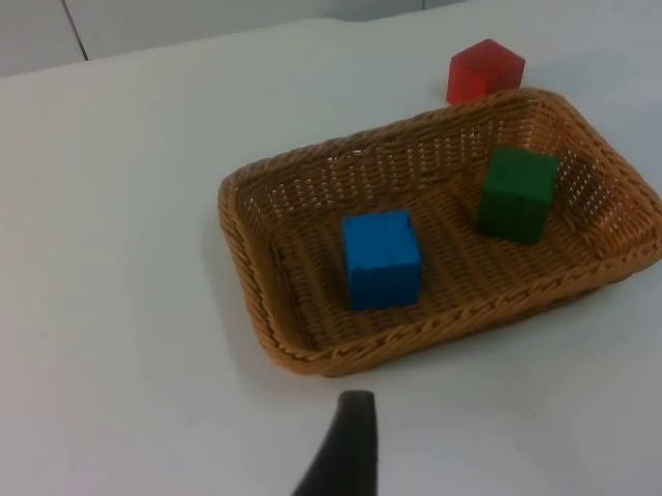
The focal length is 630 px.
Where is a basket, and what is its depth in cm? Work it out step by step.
Pixel: (233, 239)
Edge pixels: (242, 290), (614, 150)
Span in pixels = √((614 - 242)² + (290 - 150)²) = 397 px
Real span ≈ 29.4 cm
Distance from the camera = focal length · real span / span in pixels = 630 · 29.4 / 397 = 46.7 cm
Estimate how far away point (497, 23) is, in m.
0.718
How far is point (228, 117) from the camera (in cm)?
63.3
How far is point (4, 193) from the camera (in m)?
0.577
